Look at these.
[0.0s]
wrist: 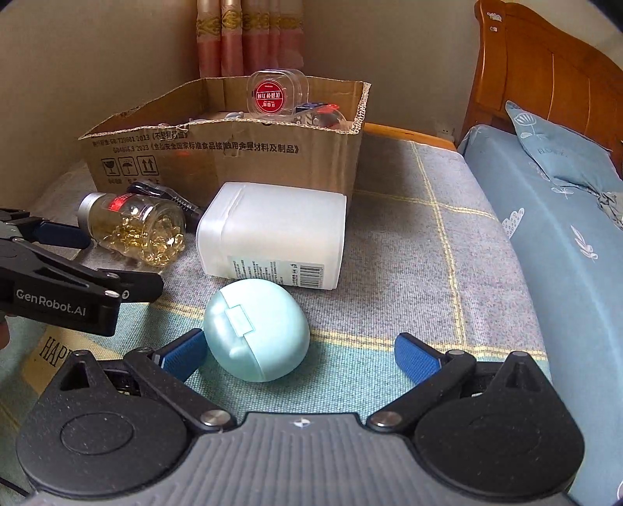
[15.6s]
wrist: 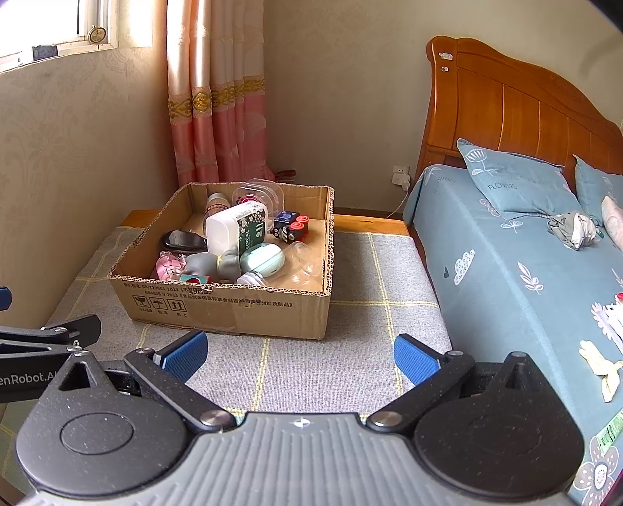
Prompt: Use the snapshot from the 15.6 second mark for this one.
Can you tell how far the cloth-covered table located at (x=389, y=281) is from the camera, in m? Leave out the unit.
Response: 0.408

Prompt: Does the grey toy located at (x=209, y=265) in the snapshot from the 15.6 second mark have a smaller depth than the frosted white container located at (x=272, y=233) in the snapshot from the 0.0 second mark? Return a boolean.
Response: False

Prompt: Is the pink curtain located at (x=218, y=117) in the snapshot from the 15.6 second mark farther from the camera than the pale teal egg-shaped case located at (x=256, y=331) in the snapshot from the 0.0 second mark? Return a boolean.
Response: True

